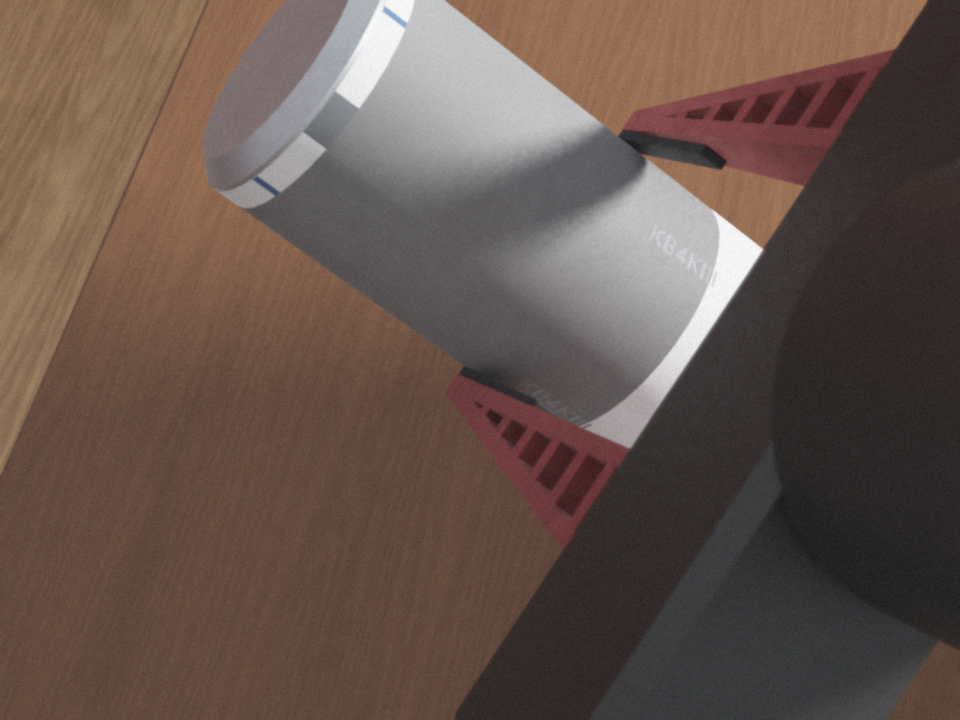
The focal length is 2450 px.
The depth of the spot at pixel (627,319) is 45 centimeters.
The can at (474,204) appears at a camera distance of 44 centimeters.
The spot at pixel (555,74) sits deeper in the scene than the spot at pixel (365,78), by 54 centimeters.
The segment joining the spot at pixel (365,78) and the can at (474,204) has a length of 3 centimeters.
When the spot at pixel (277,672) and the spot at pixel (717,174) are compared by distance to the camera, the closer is the spot at pixel (277,672).
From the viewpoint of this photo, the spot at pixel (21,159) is 213 centimeters away.
